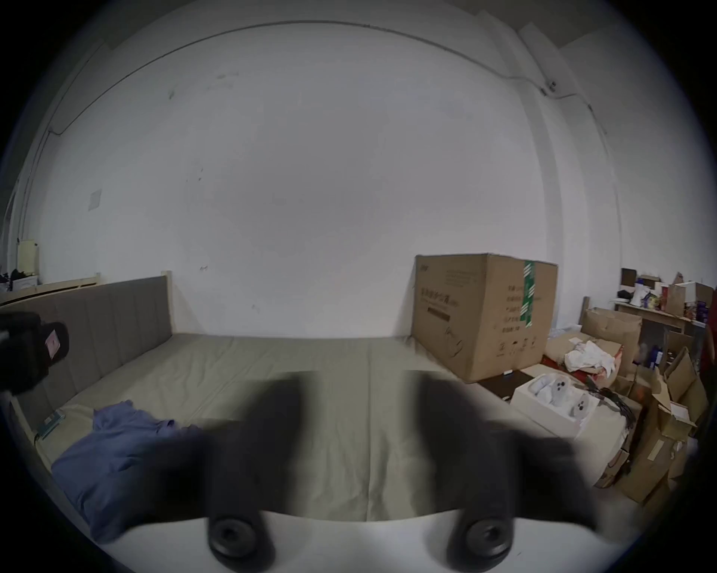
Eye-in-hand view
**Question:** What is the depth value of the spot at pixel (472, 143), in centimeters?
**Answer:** About 115.7 centimeters from the camera.

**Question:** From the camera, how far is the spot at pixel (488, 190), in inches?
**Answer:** I'd say 48.0 inches.

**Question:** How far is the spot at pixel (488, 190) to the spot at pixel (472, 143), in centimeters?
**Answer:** My estimate is 37.5 centimeters.

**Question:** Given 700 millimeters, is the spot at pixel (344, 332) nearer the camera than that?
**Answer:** No.

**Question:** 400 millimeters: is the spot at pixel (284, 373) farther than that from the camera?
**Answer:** Yes.

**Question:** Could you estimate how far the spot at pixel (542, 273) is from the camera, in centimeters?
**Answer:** 70.0 centimeters or so.

